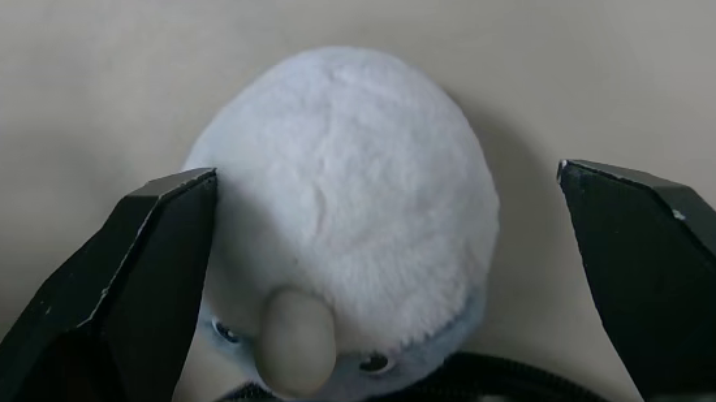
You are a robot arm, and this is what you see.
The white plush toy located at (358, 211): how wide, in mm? 57 mm
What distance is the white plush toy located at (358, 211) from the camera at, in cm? 9.4 cm
